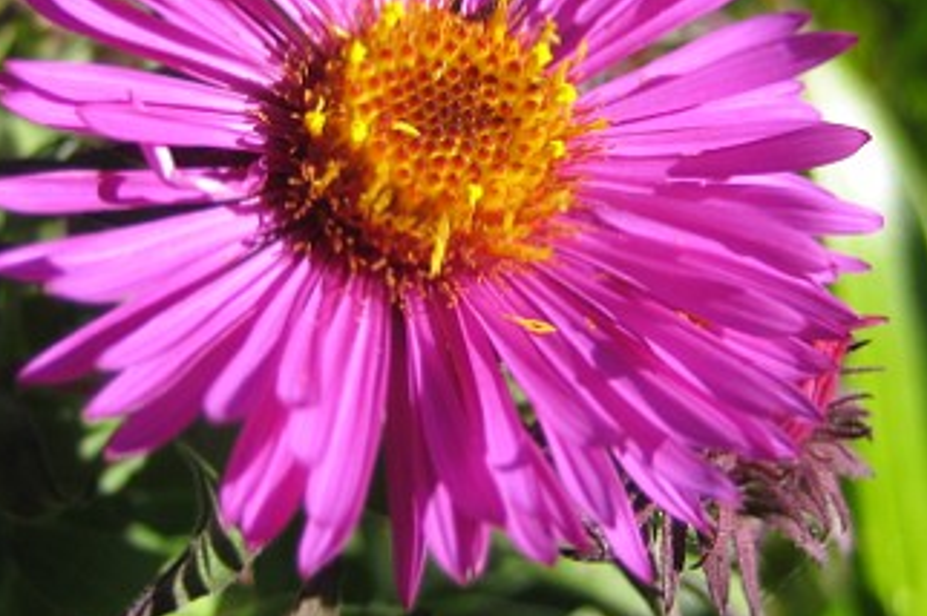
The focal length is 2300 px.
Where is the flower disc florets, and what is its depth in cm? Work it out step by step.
Location: (427, 145)
Edges: (274, 174), (580, 119)
Size in pixels = √((580 − 274)² + (174 − 119)²) = 311 px
Physical size ≈ 1.5 cm
Distance from the camera = focal length × physical size ÷ size in pixels = 2300 × 1.5 ÷ 311 = 11.1 cm
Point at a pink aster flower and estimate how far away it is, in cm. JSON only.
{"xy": [436, 174], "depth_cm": 10.9}
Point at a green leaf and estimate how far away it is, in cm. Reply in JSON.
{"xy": [902, 392], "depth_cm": 13.8}
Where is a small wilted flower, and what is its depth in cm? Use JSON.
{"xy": [764, 513], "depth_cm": 9.9}
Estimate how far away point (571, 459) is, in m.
0.091
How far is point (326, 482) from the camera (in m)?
0.088
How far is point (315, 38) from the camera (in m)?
0.111
